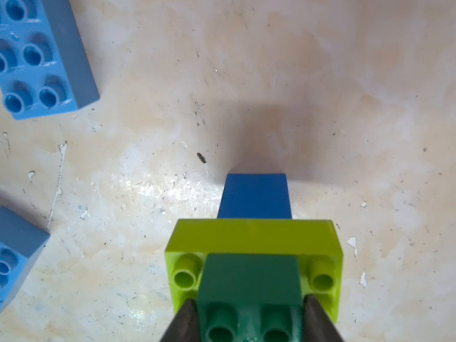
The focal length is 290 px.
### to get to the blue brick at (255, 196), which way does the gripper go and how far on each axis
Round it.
right: 0.00 meters, then up: 0.01 meters, then forward: 0.05 meters

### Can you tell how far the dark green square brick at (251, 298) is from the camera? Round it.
~0.08 meters

